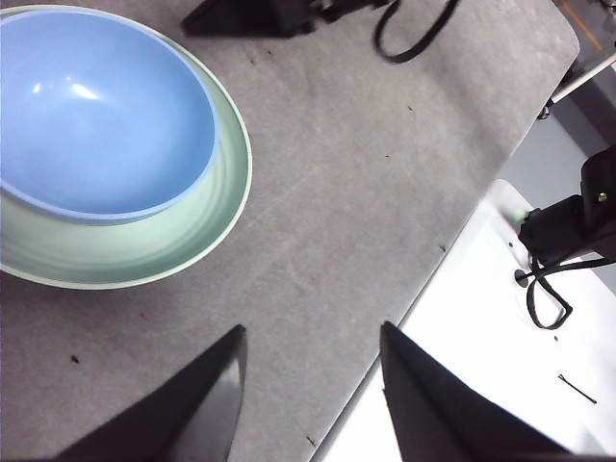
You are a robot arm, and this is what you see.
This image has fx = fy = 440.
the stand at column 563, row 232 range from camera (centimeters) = 44.9
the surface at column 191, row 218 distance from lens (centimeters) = 27.6
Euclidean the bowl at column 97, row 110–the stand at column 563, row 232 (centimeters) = 43.4
